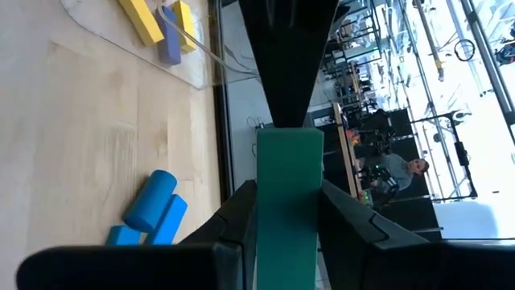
### The light-blue cylinder at (142, 217) is fixed in place; which horizontal direction should the green bar at (290, 147) be shifted to reach it?
Left.

### If the green bar at (290, 147) stays put, which way does the light-blue block at (124, 236) go to reach it, right or left?
Right.

### In the robot's view, is the light-blue cylinder at (142, 217) wider than 2 inches? Write 1 for yes and 0 for no.
0

### in the photo, does the light-blue block at (124, 236) have to go down or up to get to the green bar at (290, 147)?
Up.

### Seen from the camera, does the green bar at (290, 147) have to move closer or farther to get over to the light-blue cylinder at (142, 217)?
Farther.

